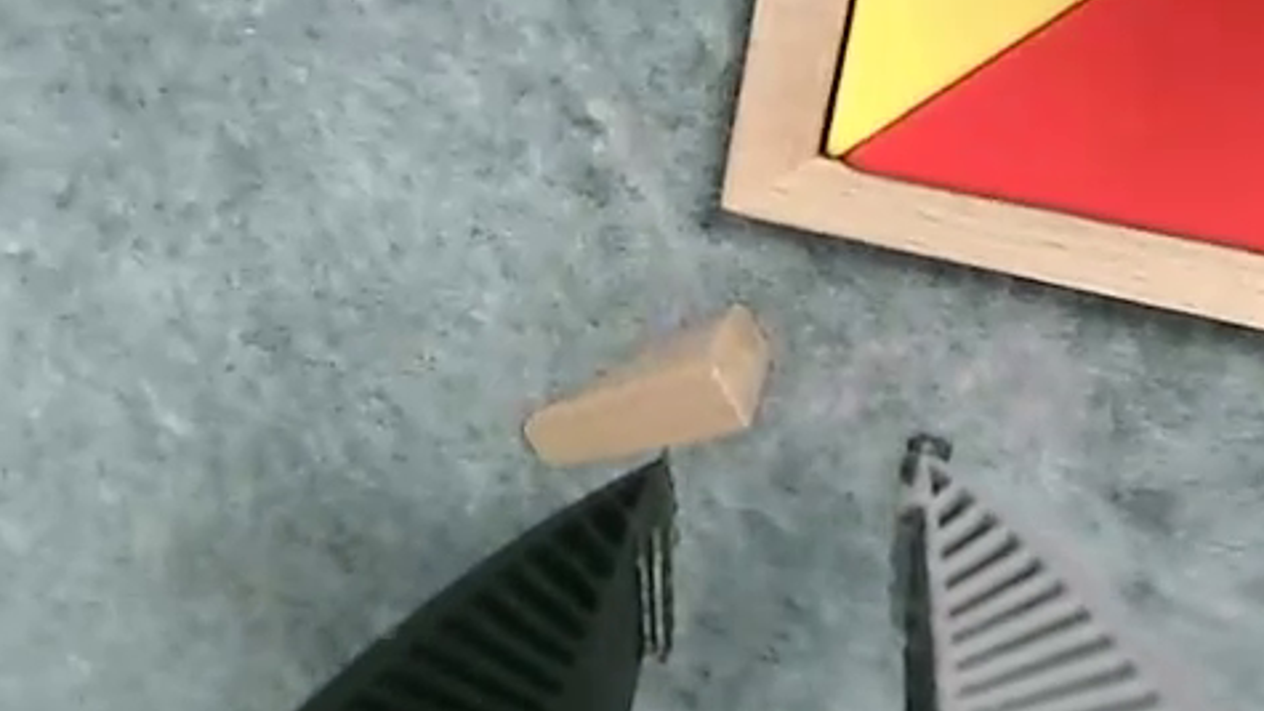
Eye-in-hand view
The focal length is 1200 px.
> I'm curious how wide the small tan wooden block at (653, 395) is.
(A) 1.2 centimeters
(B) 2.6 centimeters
A
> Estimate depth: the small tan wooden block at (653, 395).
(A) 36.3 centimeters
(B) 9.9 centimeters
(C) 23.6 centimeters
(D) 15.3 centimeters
D
